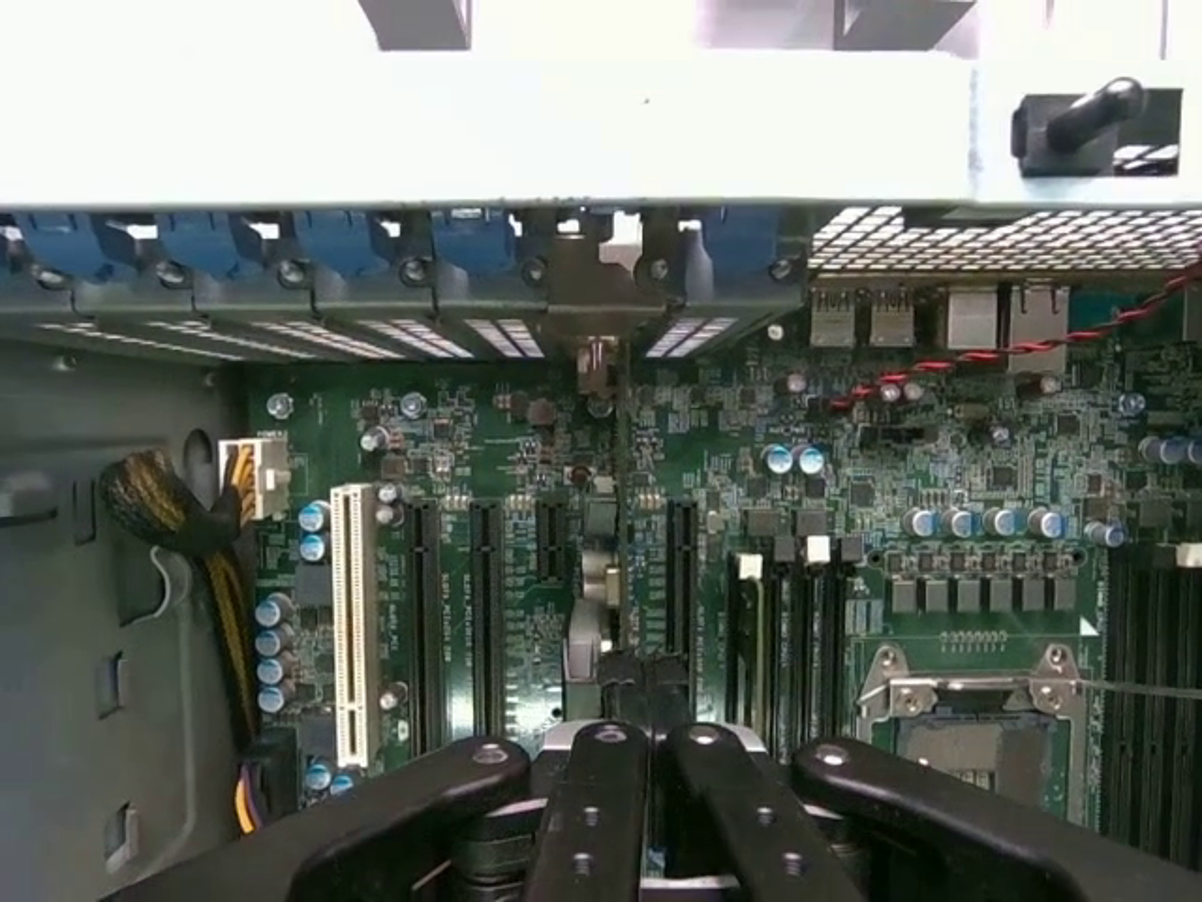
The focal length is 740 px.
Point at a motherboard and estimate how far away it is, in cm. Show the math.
Position in the image: (891, 568)
Edges: (260, 544), (1142, 571)
Size in pixels = √((1142 − 260)² + (571 − 544)²) = 882 px
Real size ≈ 28.2 cm
Depth = focal length × real size / size in pixels = 740 × 28.2 / 882 = 23.7 cm
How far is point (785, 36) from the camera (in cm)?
24.5
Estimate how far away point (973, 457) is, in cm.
23.6
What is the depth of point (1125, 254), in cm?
17.9
